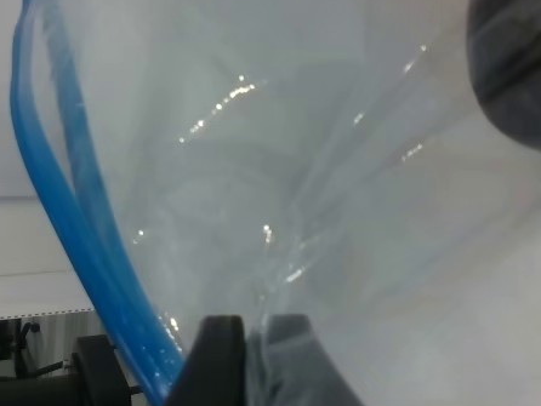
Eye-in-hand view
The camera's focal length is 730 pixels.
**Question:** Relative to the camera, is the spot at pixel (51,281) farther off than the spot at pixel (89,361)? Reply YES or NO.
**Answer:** YES.

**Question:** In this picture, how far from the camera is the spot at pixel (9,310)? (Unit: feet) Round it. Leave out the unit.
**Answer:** 5

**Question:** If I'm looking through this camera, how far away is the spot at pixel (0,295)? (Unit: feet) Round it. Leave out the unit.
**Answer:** 5

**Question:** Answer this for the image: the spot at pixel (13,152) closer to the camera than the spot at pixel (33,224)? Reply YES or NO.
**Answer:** YES.

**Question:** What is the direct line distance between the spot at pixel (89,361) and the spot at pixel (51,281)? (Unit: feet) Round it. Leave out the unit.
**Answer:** 3

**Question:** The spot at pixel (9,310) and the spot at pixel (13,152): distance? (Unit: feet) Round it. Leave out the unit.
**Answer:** 3

